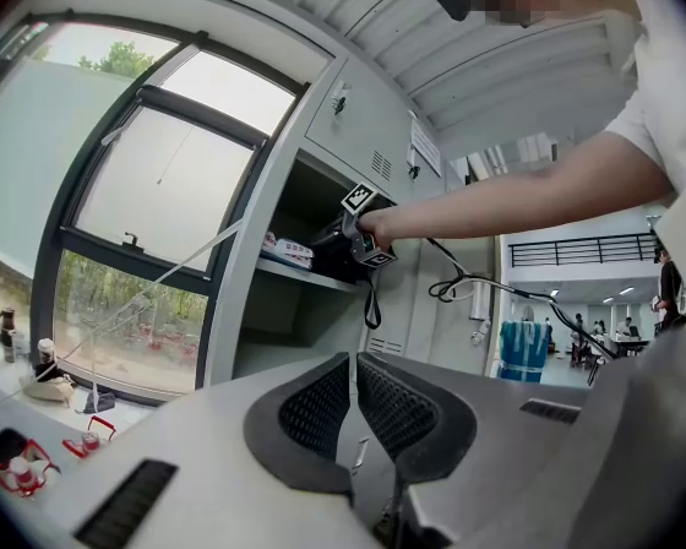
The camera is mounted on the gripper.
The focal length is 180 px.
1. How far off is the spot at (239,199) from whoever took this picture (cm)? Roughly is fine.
81 cm, roughly.
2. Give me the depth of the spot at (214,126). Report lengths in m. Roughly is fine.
Approximately 0.70 m.
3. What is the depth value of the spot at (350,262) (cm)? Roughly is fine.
It's about 41 cm away.
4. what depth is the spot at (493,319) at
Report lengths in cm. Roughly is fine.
It's roughly 26 cm from the lens.
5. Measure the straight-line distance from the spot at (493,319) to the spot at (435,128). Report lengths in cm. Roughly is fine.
Somewhere around 201 cm.
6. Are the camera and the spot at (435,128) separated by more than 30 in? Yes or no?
yes
